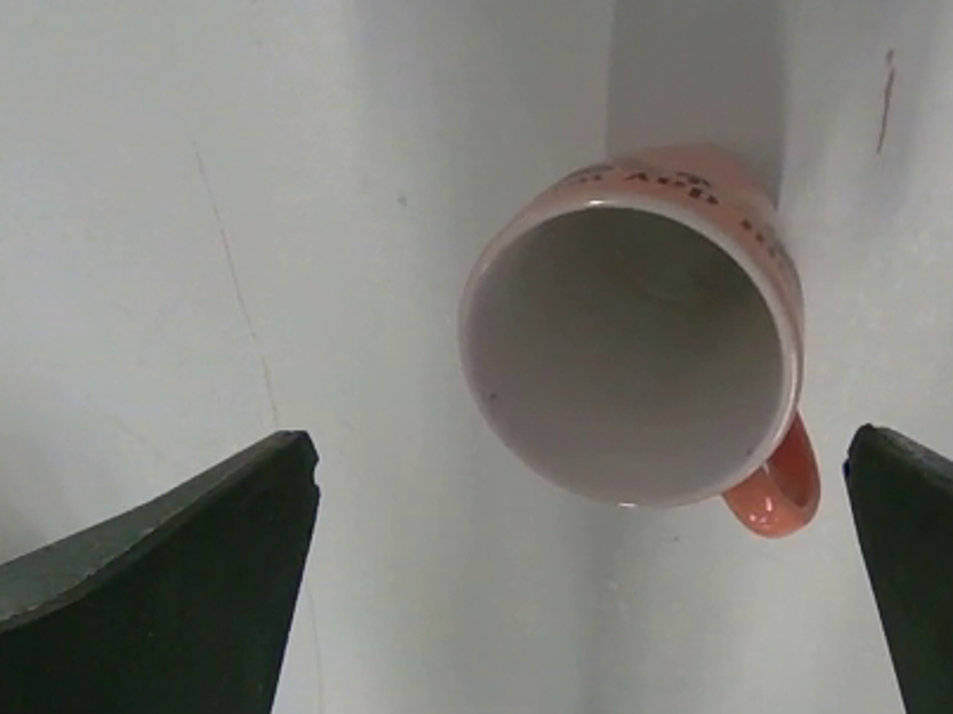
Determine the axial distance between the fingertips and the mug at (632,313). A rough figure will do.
approx. 0.08 m

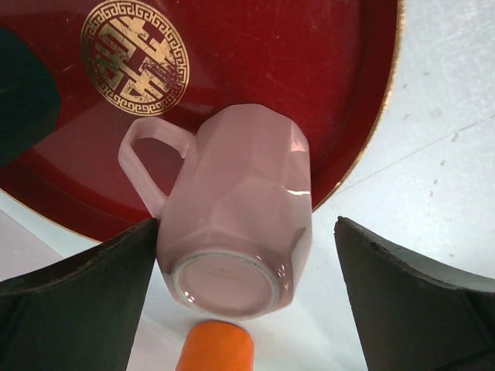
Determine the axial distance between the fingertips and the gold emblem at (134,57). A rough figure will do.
approx. 0.10 m

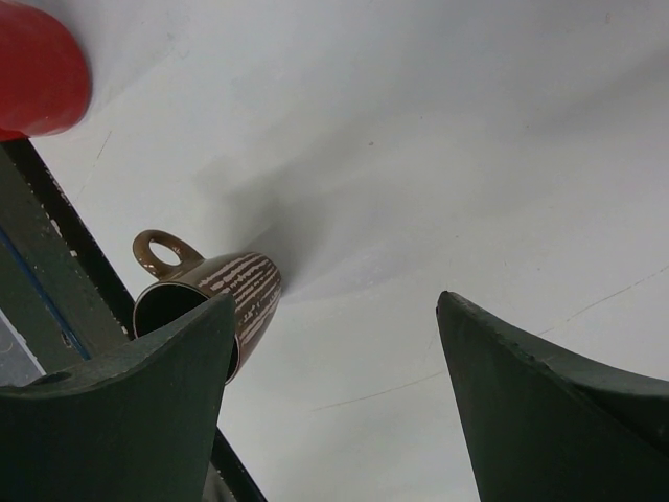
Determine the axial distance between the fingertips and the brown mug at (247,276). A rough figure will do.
approx. 0.06 m

